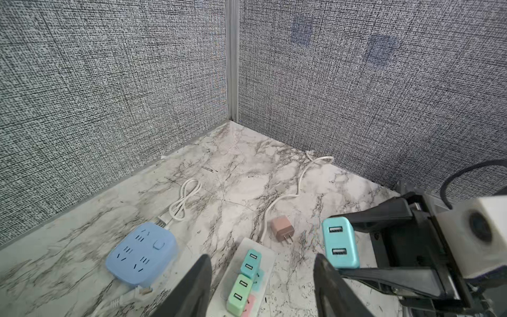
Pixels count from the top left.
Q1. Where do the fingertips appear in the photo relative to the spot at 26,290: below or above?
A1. Above.

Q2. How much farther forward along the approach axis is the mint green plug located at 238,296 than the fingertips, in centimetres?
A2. 8.7 cm.

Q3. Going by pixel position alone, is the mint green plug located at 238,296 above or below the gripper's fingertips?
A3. Below.

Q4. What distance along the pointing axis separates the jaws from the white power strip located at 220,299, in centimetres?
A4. 9.9 cm.

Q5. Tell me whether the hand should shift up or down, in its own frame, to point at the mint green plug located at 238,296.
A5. Down.

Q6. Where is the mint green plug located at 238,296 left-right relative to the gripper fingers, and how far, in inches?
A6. 1.2 in left.

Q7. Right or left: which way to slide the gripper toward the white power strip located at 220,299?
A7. Left.

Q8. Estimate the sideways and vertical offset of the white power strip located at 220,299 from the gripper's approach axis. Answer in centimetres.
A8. 6.3 cm left, 23.0 cm down.

